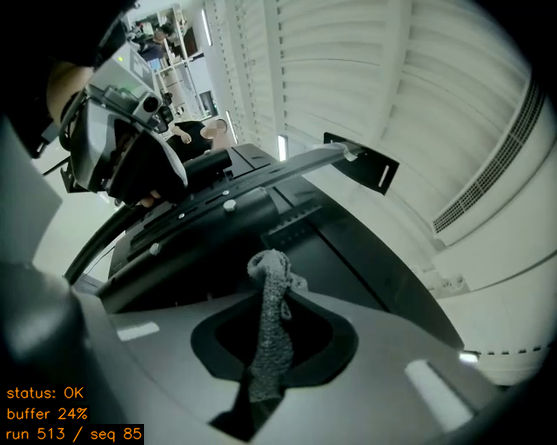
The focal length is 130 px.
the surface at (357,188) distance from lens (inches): 61.9
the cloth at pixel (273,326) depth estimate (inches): 2.8
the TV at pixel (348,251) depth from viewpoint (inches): 9.2
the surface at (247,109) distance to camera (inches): 109.1
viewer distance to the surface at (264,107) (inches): 92.9
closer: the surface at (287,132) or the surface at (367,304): surface at (367,304)
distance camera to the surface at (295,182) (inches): 15.6
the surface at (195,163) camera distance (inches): 9.5
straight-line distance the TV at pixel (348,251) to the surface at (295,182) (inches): 10.1
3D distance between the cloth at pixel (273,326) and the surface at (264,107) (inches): 137.5
